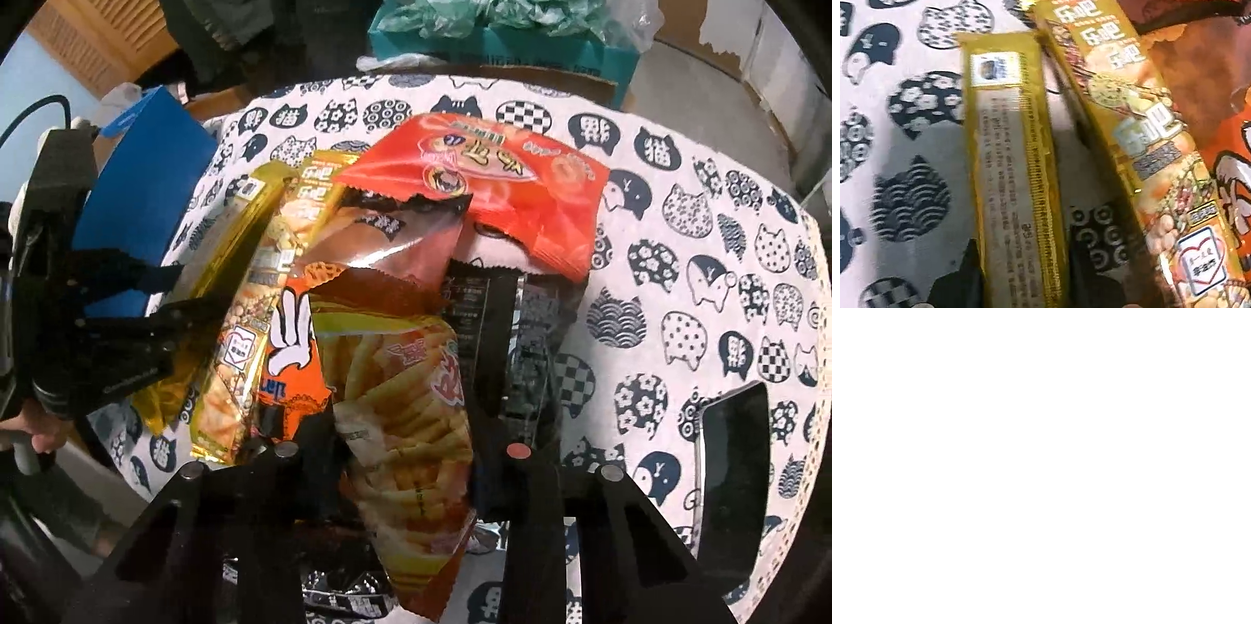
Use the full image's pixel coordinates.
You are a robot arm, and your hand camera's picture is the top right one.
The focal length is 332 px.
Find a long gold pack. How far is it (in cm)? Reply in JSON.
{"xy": [1016, 211], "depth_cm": 11.3}
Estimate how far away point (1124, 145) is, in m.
0.121
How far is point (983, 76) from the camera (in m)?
0.128
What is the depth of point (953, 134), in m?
0.150
